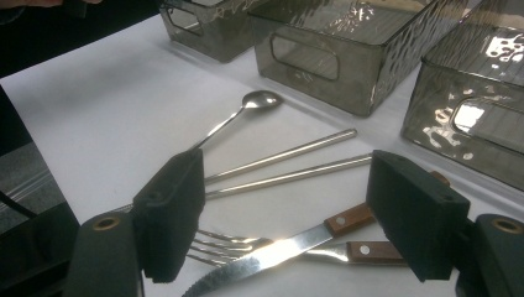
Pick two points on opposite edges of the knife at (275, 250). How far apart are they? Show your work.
Real size ≈ 1.4 cm
Edge pixels: (272, 244), (281, 263)
Apparent size = √((281 − 272)² + (263 − 244)²) = 21 px
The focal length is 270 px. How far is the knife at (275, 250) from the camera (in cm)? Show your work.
Distance from the camera = focal length × real size / apparent size = 270 × 1.4 / 21 = 18.0 cm
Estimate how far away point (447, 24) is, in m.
0.320
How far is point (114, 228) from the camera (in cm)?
6.3
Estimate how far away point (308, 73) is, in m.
0.273
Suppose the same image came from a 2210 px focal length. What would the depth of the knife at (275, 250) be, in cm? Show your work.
Distance from the camera = focal length × real size / apparent size = 2210 × 1.4 / 21 = 147.3 cm
